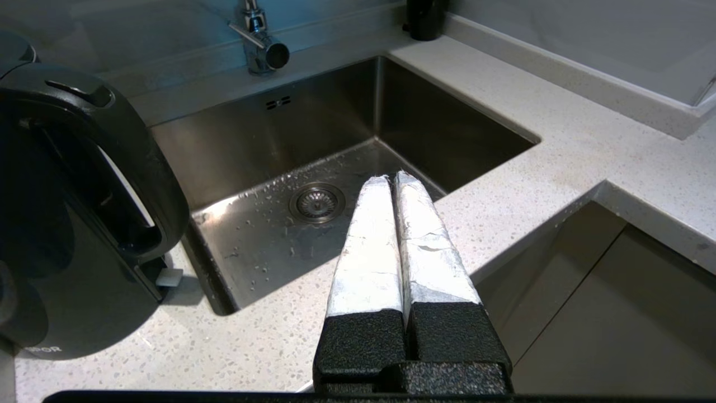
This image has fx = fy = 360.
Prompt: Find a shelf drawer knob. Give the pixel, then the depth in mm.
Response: not in this picture

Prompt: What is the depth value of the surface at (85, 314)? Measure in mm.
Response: 279

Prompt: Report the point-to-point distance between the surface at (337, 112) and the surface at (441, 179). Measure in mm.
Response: 261

